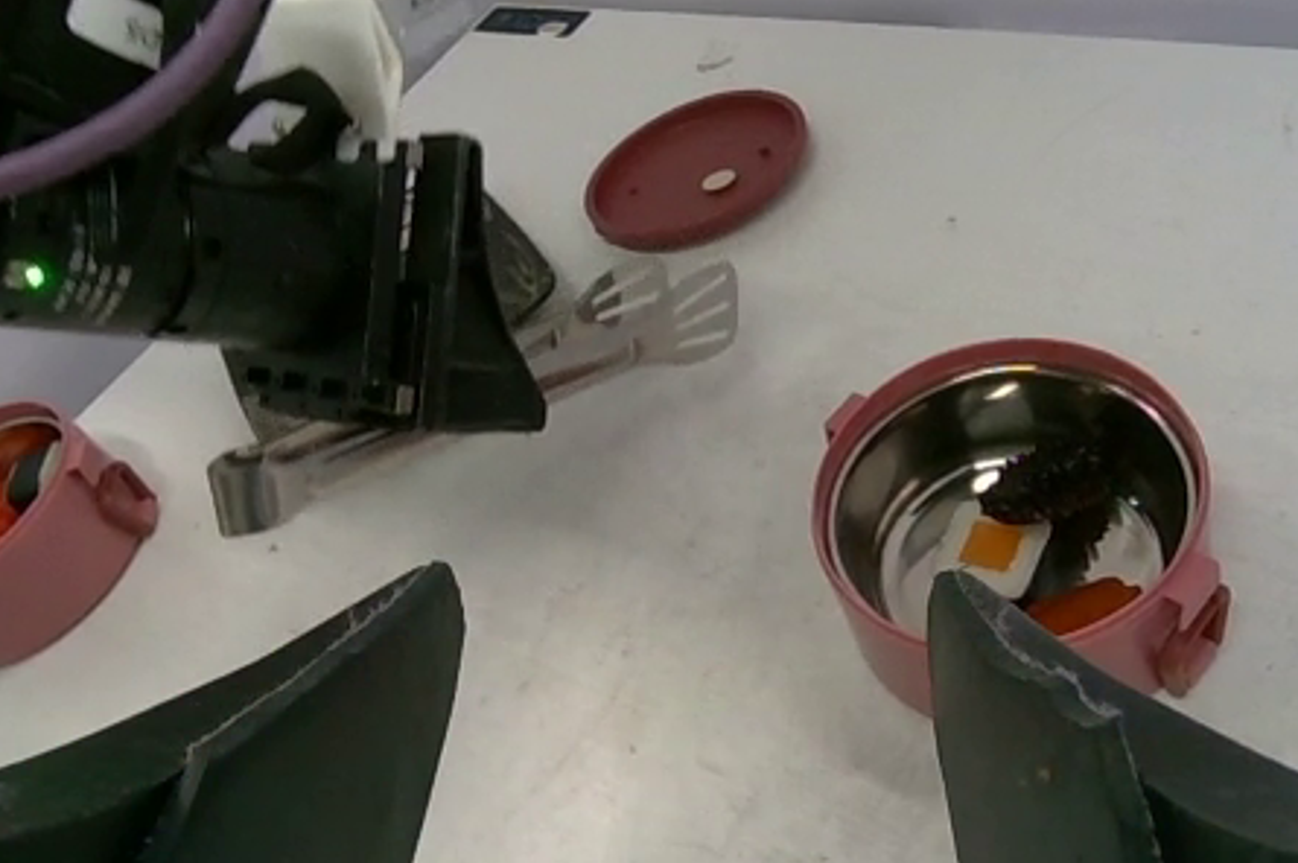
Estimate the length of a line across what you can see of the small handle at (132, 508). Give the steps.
Real size ≈ 4.2 cm
Edges: (99, 475), (152, 528)
Size in the image = sqrt((152 - 99)^2 + (528 - 475)^2) = 75 px
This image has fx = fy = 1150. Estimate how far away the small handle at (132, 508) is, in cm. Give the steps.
Distance from the camera = focal length * real size / size in the image = 1150 * 4.2 / 75 = 64.4 cm
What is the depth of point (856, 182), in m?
0.663
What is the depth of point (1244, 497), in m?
0.461
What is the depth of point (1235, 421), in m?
0.484
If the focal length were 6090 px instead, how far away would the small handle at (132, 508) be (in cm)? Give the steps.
Distance from the camera = focal length * real size / size in the image = 6090 * 4.2 / 75 = 341.0 cm
